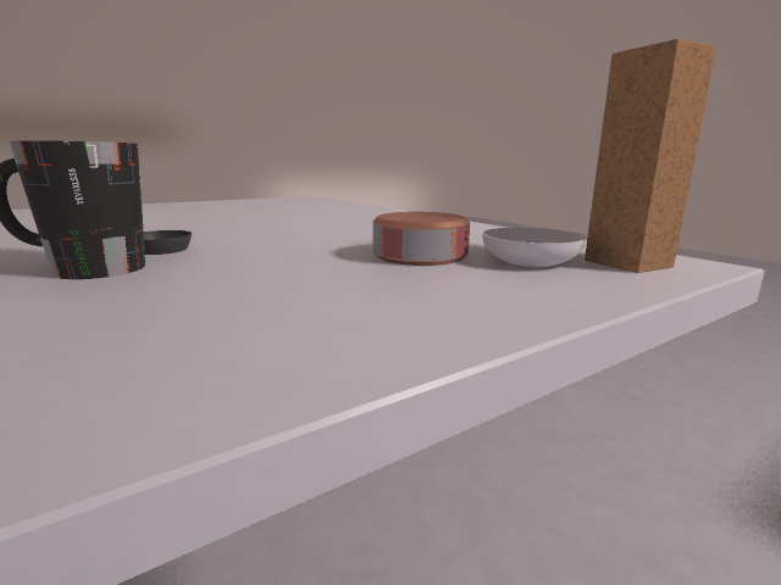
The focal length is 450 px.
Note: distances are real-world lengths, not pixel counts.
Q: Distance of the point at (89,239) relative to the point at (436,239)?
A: 0.250 meters
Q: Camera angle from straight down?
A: 73 deg
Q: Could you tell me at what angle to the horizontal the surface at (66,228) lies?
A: 85 deg
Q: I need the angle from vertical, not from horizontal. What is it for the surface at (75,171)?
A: 4 deg
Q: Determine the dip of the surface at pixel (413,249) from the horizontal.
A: 90 deg
